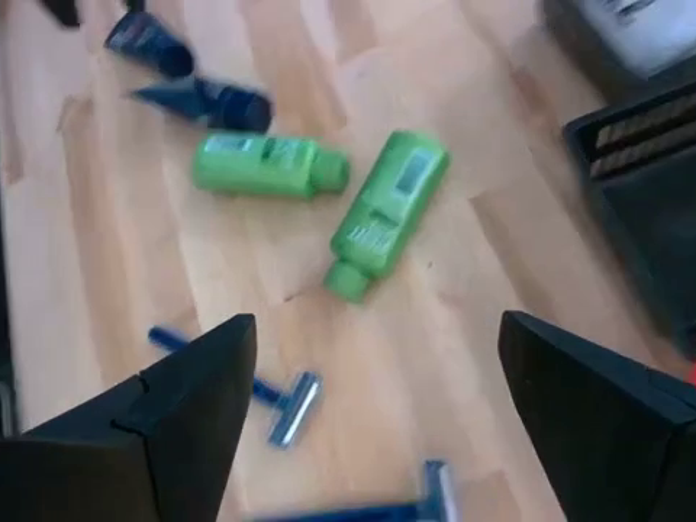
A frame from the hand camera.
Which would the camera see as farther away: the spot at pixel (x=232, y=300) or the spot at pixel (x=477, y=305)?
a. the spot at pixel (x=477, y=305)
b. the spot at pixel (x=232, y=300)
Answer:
b
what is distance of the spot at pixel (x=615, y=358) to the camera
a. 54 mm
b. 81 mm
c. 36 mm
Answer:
b
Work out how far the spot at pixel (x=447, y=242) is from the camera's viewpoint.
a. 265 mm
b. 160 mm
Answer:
a
